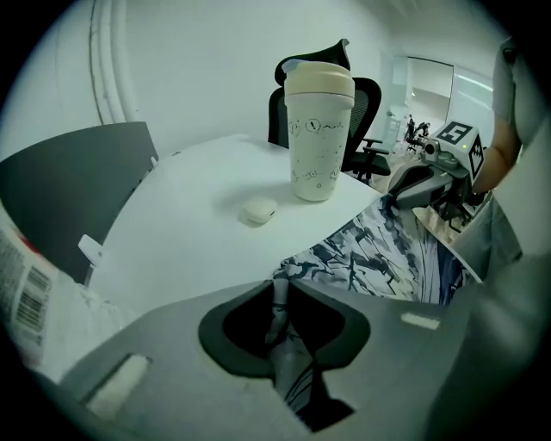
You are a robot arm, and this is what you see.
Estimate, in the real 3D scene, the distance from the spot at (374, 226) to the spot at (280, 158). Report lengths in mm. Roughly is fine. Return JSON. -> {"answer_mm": 299}
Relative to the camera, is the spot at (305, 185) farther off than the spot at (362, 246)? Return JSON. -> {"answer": true}
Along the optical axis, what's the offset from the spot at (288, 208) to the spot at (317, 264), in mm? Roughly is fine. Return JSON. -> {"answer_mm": -66}
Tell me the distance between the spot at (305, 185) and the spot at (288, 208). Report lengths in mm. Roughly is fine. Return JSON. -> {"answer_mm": 43}
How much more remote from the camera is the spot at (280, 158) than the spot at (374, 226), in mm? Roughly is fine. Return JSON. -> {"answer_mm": 196}
